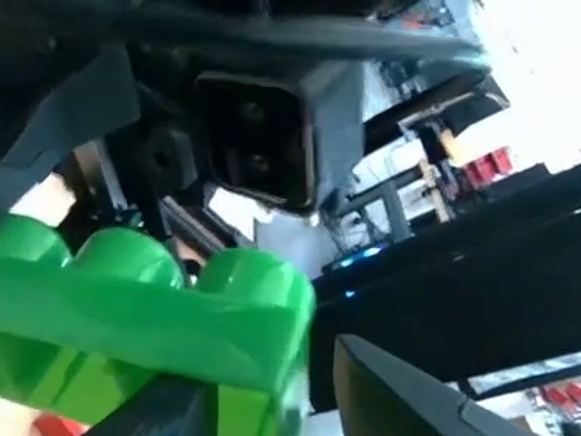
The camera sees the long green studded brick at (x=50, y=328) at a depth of 9.2 cm.
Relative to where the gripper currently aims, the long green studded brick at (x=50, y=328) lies 4.2 cm left and 1.5 cm up.
